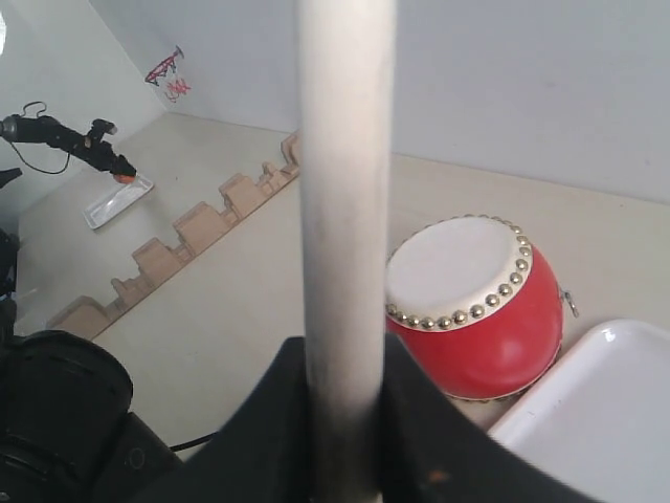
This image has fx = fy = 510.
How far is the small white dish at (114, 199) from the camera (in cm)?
124.7
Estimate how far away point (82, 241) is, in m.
1.223
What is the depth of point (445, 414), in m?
0.082
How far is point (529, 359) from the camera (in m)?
0.371
